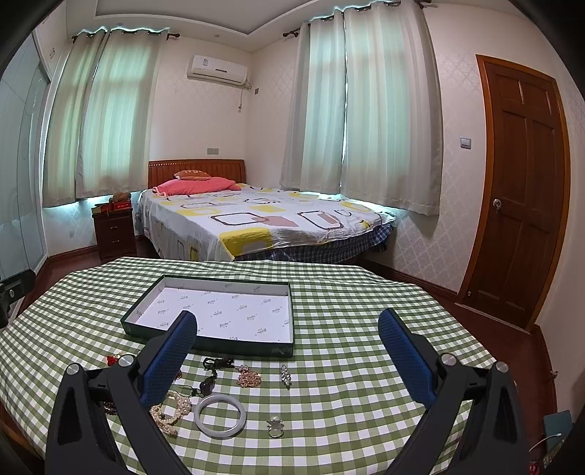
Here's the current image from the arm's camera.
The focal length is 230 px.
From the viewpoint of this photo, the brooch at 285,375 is 30.5 cm away.
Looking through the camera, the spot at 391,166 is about 151.3 cm away.
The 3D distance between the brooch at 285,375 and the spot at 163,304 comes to 33.0 cm.
